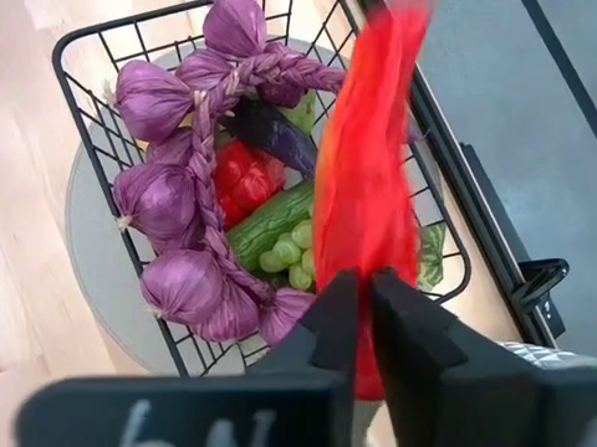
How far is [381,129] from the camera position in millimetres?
108

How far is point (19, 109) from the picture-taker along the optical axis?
1.303ft

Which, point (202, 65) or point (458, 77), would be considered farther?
point (458, 77)

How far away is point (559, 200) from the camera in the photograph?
1382 millimetres

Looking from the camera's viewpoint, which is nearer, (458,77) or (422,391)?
(422,391)

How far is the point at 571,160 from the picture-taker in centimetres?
142.3

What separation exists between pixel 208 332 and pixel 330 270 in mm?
178

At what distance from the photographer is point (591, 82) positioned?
1492mm

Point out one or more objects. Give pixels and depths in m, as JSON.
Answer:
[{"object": "dark eggplant", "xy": [275, 134], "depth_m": 0.317}, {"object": "red chili", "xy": [366, 186], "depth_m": 0.109}, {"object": "green cucumber", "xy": [270, 230], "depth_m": 0.307}]

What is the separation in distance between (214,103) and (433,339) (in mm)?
254

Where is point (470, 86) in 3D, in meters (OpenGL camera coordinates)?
(0.621, 0.495, -1.416)

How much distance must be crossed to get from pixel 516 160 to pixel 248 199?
1.353 metres

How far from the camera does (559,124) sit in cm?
144.5

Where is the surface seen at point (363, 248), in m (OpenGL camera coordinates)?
(0.018, -0.007, -0.109)

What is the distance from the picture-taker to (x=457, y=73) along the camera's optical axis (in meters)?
1.416

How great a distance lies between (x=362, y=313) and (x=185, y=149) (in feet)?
0.680

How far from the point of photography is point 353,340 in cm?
6.9
